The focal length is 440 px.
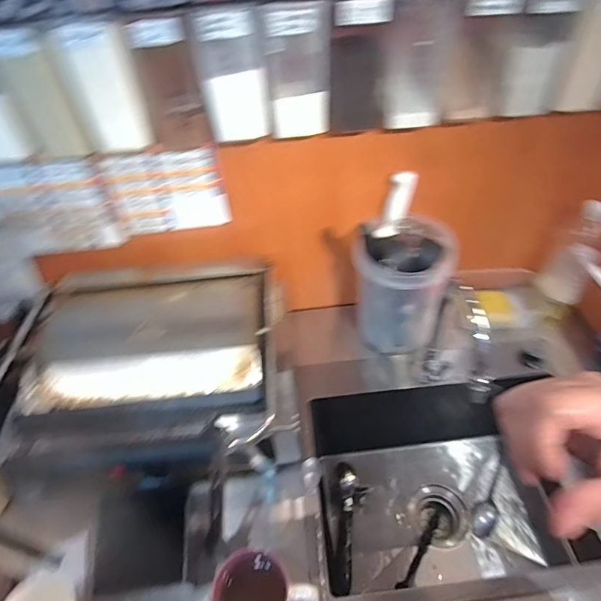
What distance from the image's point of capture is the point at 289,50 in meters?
0.567

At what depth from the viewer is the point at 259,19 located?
534mm

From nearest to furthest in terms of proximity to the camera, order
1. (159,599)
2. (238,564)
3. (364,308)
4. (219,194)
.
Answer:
(238,564), (159,599), (219,194), (364,308)

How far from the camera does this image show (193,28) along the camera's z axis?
0.534 m

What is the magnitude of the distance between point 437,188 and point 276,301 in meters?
0.374

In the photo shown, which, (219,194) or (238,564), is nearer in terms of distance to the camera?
(238,564)

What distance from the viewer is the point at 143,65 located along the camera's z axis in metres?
0.562

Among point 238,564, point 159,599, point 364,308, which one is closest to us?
point 238,564

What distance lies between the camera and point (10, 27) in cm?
52.2

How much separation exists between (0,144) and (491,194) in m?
0.805

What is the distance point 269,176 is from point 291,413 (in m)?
0.388

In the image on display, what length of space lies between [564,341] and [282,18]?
2.592 feet

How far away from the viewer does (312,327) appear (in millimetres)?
995

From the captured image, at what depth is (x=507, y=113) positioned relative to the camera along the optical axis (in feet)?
2.157

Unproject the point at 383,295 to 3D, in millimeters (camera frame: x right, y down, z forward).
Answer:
(152, -9, 801)

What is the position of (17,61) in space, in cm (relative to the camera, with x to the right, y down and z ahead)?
(-34.6, -29.4, 54.5)

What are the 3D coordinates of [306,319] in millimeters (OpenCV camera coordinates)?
(15, 41, 993)

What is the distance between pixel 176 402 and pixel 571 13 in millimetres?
743

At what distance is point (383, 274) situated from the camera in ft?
2.337

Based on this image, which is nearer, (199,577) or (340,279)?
(199,577)

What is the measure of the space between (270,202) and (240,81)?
0.723ft

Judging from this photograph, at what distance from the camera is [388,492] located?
918mm
